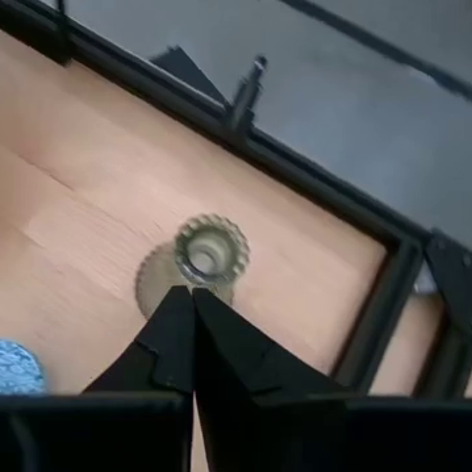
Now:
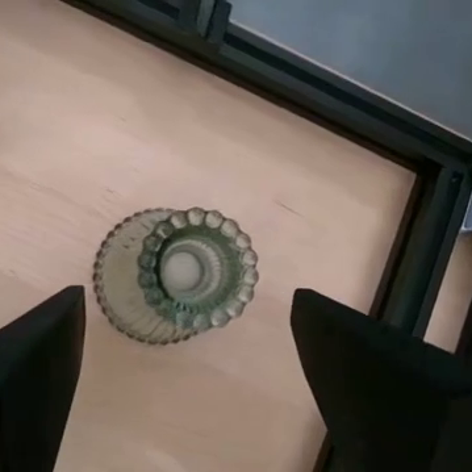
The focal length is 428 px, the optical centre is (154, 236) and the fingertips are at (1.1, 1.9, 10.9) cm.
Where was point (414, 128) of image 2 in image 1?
[381, 210]
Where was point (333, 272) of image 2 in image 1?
[315, 311]
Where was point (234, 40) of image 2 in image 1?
[256, 137]
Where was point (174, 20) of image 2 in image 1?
[217, 120]
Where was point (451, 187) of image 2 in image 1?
[408, 257]
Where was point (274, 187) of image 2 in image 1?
[276, 241]
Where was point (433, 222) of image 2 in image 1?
[392, 280]
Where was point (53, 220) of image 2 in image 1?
[114, 237]
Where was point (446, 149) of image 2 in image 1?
[404, 228]
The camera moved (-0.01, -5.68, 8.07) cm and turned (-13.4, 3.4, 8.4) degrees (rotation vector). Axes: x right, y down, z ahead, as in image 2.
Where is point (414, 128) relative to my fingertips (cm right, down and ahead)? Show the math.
Match in image 1: (381, 210)
Lens distortion: small
Corrected for the turn = (381, 210) rotated by (13.4, -3.4, -8.4) degrees = (346, 76)
Disparity in x = 346 - 414 = -68 px
Pixels from centre = 346 - 154 = 192 px
Depth = (focal length · move right - pixels from centre · move ahead) / disparity = (428 · (-0.01) - 192 · 8.07) / (-68) = (-4.28 - 1549.44) / (-68) = -1553.72 / (-68) = 22.8 cm
Right of the camera ≈ 14.1 cm
Down from the camera ≈ -5.9 cm
From the fingertips = (right, down, depth) - fingertips = (14.1, -5.9, 22.8) - (1.1, 1.9, 10.9) = (13.0, -7.8, 11.9) cm
Would closing now pinch that exact spot? no
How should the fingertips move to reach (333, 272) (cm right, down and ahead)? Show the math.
Match in image 1: (315, 311)
Lens distortion: small
Corrected for the turn = (315, 311) rotated by (13.4, -3.4, -8.4) degrees = (287, 188)
Disparity in y = 188 - 272 = -84 px
Pixels from centre = 188 - 236 = -48 px
Depth = (focal length · move down - pixels from centre · move ahead) / disparity = (428 · (-5.68) - (-48) · 8.07) / (-84) = (-2431.04 - (-387.36)) / (-84) = -2043.68 / (-84) = 24.3 cm
Right of the camera = (x - centre x) · depth / focal length = (333 - 154) · 24.3 / 428 = 10.2 cm
Down from the camera = (y - centre y) · depth / focal length = (272 - 236) · 24.3 / 428 = 2.0 cm
From the fingertips = (right, down, depth) - fingertips = (10.2, 2.0, 24.3) - (1.1, 1.9, 10.9) = (9.1, 0.1, 13.4) cm
Would closing now pinch that exact spot? no
